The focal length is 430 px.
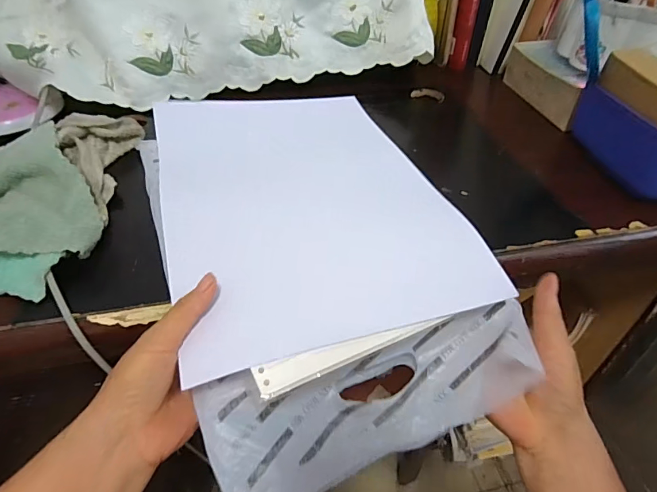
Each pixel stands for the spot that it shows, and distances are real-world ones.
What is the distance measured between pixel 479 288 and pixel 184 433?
0.248 m

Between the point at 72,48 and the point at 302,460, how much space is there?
62.3cm

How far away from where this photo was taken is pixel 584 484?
30.3cm

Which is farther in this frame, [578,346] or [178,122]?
[578,346]

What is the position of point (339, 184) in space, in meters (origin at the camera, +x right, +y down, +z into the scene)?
(0.011, -0.065, 0.452)

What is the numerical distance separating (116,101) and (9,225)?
0.304m

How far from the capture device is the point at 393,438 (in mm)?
326

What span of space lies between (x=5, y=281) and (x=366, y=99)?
0.535 metres

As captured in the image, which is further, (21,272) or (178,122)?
(178,122)

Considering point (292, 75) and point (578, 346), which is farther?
point (578, 346)

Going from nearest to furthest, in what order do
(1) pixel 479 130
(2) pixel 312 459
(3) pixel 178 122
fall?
(2) pixel 312 459, (3) pixel 178 122, (1) pixel 479 130

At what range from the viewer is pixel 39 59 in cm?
57.8

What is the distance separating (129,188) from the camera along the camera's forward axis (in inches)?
20.24

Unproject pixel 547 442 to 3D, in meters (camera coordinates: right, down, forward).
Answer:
(0.164, 0.147, 0.319)

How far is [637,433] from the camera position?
0.834 m

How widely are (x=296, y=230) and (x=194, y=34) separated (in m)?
0.398

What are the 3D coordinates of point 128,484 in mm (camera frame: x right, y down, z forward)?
(-124, 147, 264)

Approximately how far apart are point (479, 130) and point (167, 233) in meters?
0.626

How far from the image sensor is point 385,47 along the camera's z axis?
2.130 feet

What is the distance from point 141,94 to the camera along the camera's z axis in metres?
0.620

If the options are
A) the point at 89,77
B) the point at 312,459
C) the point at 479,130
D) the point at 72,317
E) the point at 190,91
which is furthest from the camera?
the point at 479,130

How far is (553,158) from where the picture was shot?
1.855 feet

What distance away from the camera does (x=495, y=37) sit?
0.715m
